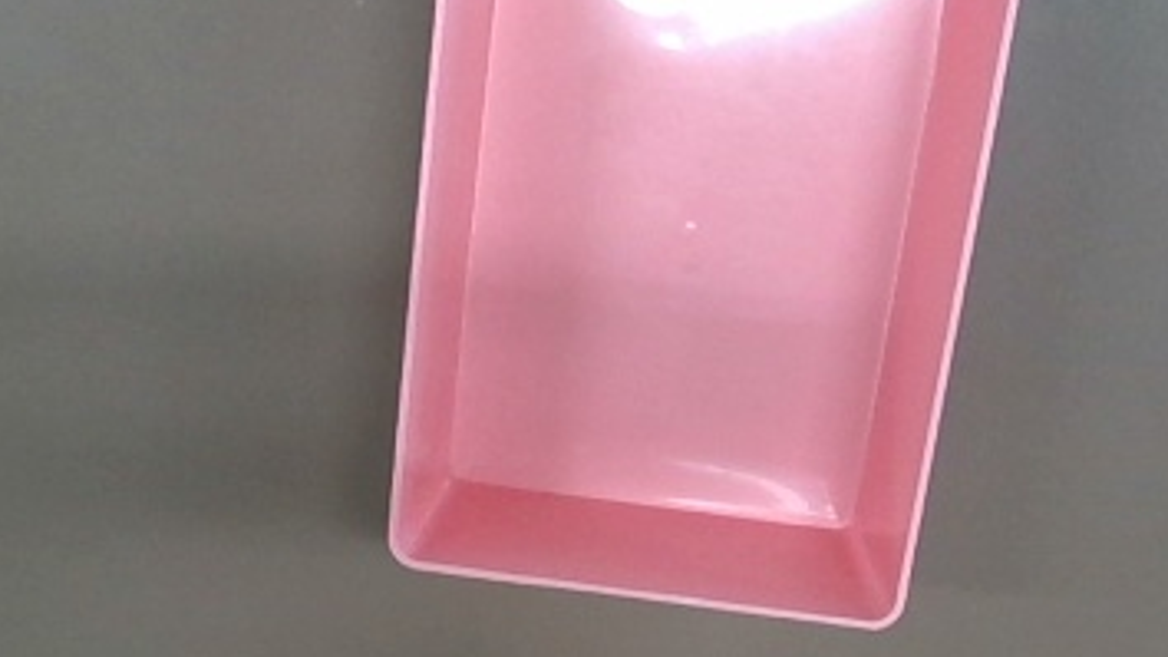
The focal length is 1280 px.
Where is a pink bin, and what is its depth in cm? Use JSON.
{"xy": [720, 87], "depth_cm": 63.5}
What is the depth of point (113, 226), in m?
0.67
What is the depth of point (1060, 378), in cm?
66.1
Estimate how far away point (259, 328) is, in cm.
67.5
